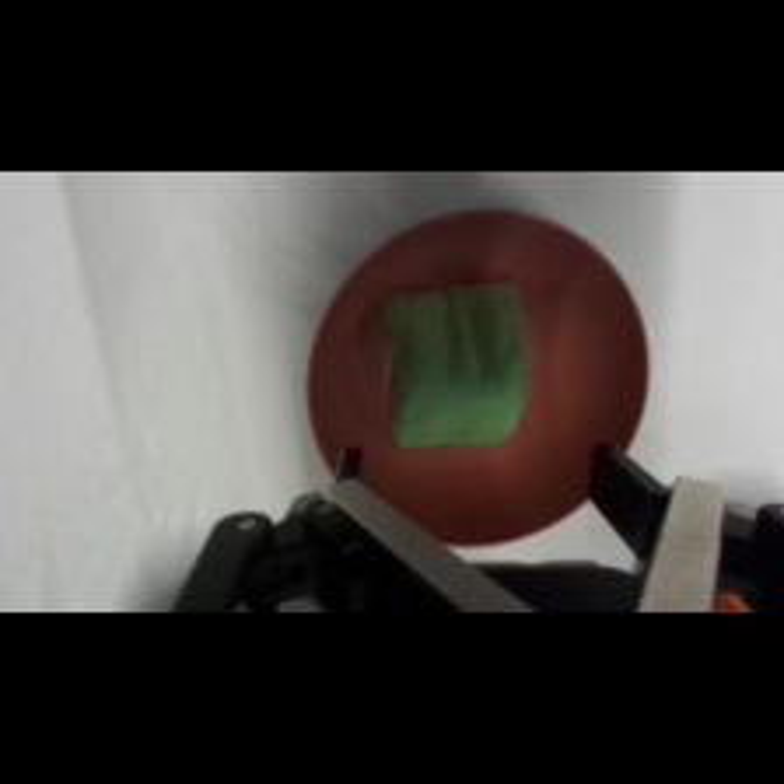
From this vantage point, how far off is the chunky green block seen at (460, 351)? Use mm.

about 249 mm

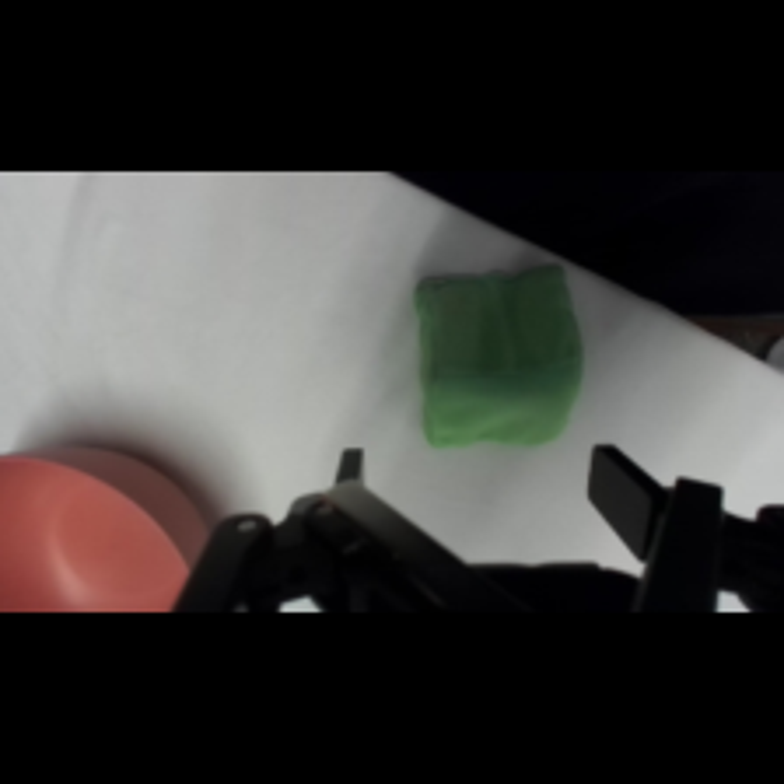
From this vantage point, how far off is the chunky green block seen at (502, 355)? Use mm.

about 205 mm

